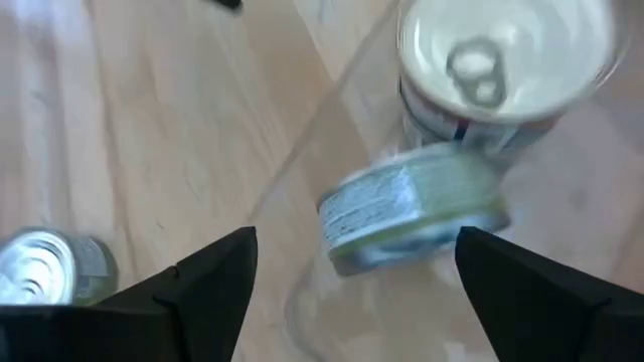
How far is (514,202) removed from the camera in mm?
191

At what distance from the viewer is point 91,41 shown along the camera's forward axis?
12.36 inches

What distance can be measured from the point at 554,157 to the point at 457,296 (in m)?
0.10

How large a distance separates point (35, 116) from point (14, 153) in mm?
38

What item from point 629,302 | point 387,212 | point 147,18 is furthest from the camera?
point 147,18

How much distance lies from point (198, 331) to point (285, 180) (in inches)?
6.41

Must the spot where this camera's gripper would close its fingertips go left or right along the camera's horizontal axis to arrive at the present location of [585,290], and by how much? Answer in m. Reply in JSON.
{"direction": "right", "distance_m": 0.041}

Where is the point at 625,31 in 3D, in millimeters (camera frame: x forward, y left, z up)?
(205, -191, 97)

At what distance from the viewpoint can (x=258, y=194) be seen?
8.97 inches

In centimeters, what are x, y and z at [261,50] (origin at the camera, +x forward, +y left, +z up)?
(26.5, 5.1, 10.9)

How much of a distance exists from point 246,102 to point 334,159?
8.8 centimetres

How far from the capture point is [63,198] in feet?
0.87

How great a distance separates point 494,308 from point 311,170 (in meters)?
0.15

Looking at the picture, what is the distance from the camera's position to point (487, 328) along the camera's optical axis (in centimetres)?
8.8

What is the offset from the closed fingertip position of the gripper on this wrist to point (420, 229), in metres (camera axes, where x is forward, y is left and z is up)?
(0.016, -0.026, 0.001)

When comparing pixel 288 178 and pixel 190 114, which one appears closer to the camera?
pixel 288 178

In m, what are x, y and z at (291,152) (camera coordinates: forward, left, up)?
(0.232, 0.023, 0.023)

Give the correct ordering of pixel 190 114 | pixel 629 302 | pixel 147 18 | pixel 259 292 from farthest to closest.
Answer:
1. pixel 147 18
2. pixel 190 114
3. pixel 259 292
4. pixel 629 302

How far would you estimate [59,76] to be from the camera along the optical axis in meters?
0.31

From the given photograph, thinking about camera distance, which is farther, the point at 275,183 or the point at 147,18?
the point at 147,18

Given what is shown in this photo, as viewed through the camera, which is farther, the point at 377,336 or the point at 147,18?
the point at 147,18

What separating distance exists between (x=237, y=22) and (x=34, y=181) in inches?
8.75

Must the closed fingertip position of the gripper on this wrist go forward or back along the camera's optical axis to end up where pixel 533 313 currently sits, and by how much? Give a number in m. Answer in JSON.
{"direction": "back", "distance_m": 0.039}

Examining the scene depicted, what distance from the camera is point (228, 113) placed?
0.25 m

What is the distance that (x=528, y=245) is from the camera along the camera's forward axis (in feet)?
0.60

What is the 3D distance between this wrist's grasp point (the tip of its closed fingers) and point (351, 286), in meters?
0.10

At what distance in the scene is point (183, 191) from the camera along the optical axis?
0.793 ft
